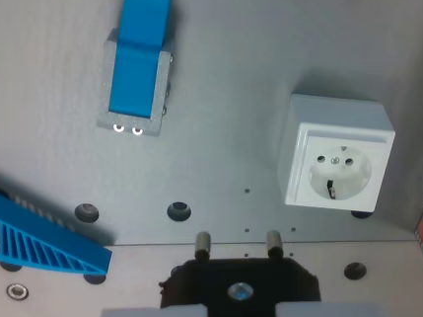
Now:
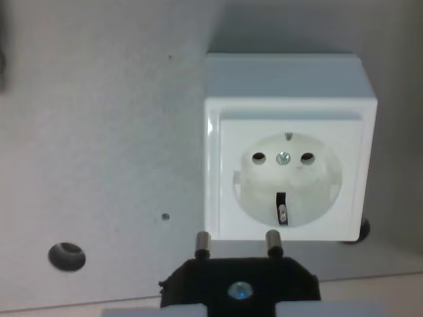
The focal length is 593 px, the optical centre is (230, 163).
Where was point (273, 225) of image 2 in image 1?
[327, 198]
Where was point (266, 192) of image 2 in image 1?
[322, 179]
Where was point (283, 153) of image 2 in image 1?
[335, 157]
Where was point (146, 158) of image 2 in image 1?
[243, 152]
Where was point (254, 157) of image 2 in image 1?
[318, 158]
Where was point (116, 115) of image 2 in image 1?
[230, 124]
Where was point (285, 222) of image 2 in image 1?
[334, 197]
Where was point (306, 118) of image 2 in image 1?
[355, 139]
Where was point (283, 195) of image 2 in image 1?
[331, 181]
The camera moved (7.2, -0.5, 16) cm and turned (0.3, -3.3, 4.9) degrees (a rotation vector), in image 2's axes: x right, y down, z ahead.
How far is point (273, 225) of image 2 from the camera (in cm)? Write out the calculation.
Same point in image 1: (327, 198)
Lens distortion: small
Corrected for the turn = (327, 198) rotated by (-0.3, 3.3, -4.9) degrees = (365, 192)
Shift in x = 365 - 273 = 92 px
Pixels from centre = 365 - 230 = 135 px
Depth = (focal length * move right - pixels from centre * move ahead) / shift = (593 * 7.2 - 135 * 16) / 92 = (4269.6 - 2160) / 92 = 2109.6 / 92 = 22.9 cm
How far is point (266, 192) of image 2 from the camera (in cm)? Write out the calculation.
Same point in image 1: (322, 179)
Lens distortion: small
Corrected for the turn = (322, 179) rotated by (-0.3, 3.3, -4.9) degrees = (358, 173)
Shift in x = 358 - 266 = 92 px
Pixels from centre = 358 - 230 = 128 px
Depth = (focal length * move right - pixels from centre * move ahead) / shift = (593 * 7.2 - 128 * 16) / 92 = (4269.6 - 2048) / 92 = 2221.6 / 92 = 24.1 cm
